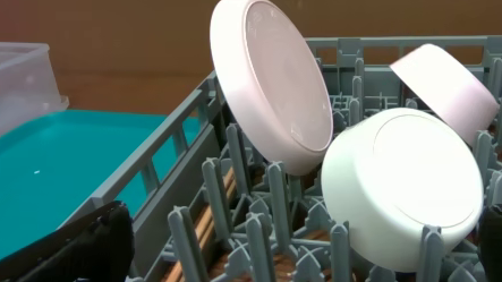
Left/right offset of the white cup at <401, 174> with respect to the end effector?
Right: 2.6 inches.
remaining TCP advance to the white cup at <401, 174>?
5.2 inches.
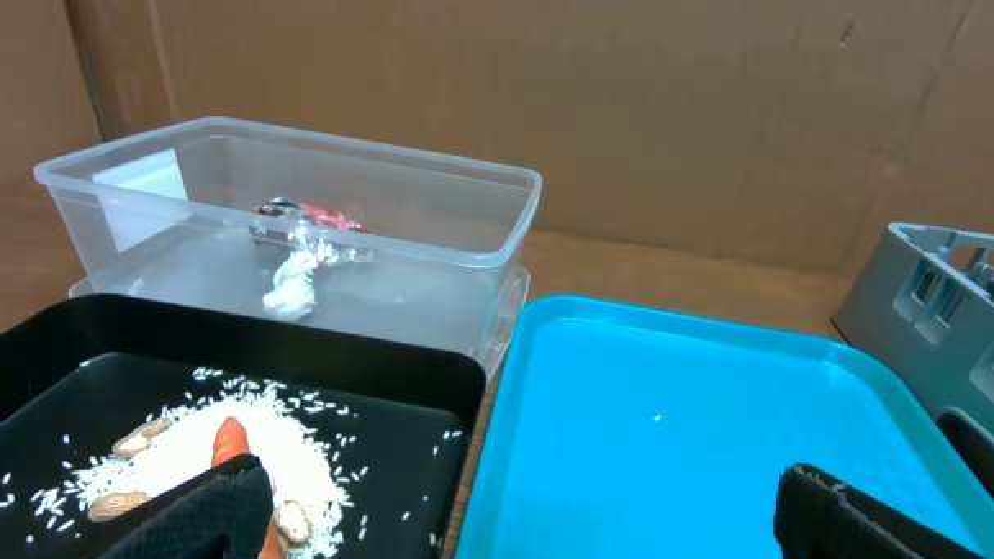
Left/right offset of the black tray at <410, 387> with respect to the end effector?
Left: 2.9 inches.
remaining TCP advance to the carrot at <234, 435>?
5.6 inches.
